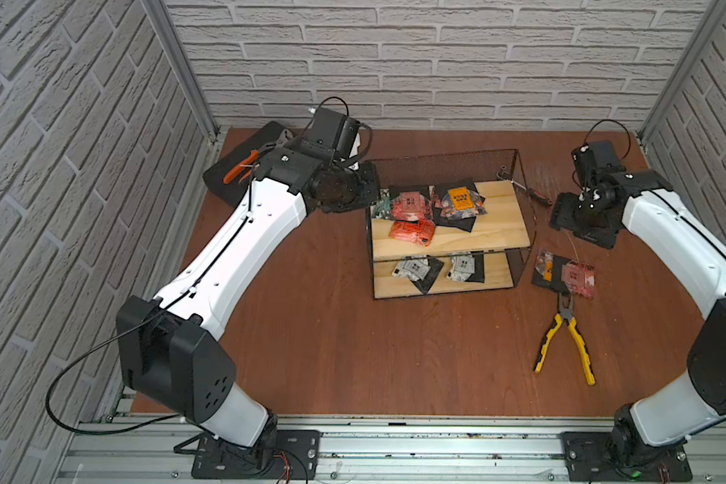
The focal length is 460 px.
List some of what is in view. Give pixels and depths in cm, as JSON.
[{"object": "yellow black pliers", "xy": [565, 301], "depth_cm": 92.3}]
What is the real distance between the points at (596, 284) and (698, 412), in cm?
43.2
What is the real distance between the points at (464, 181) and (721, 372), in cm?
52.2
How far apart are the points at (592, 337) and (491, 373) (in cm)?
21.3
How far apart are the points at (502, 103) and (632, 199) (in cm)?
64.0
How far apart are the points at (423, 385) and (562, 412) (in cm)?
25.0
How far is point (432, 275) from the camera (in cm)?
94.7
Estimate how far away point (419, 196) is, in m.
0.876
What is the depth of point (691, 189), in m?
1.085
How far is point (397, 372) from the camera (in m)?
0.843
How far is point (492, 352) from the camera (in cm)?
86.8
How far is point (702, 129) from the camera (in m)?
1.043
